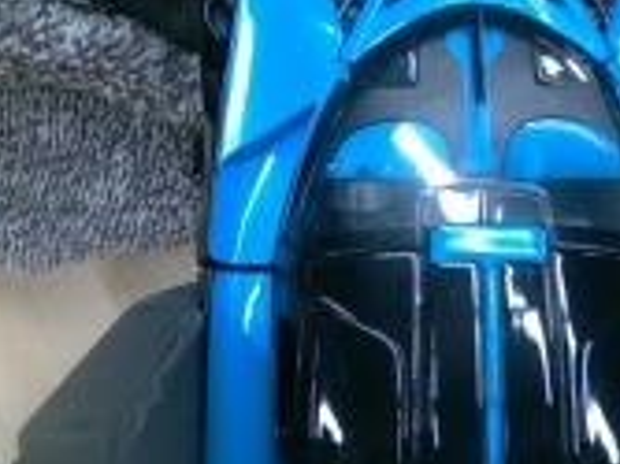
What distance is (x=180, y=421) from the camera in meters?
0.08

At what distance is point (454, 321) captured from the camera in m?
0.08

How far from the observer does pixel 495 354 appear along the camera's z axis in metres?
0.08

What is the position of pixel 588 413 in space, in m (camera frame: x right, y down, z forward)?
(0.027, 0.018, 0.075)

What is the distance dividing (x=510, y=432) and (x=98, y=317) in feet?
0.50

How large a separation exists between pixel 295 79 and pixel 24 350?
5.88 inches

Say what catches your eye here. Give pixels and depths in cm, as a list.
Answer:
- car (488,272): 7.6 cm

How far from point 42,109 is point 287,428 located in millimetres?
106

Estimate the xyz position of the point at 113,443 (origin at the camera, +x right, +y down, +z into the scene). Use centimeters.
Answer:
(-1.5, 1.6, 6.3)

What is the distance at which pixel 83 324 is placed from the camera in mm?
210

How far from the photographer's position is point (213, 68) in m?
0.09

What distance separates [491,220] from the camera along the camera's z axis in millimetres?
77

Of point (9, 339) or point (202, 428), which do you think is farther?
point (9, 339)

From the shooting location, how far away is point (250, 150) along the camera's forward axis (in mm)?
84

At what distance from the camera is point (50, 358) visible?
0.21m

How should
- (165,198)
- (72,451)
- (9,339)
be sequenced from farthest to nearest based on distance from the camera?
(9,339) > (165,198) > (72,451)

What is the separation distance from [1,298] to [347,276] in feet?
0.53

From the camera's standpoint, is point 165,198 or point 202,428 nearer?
point 202,428
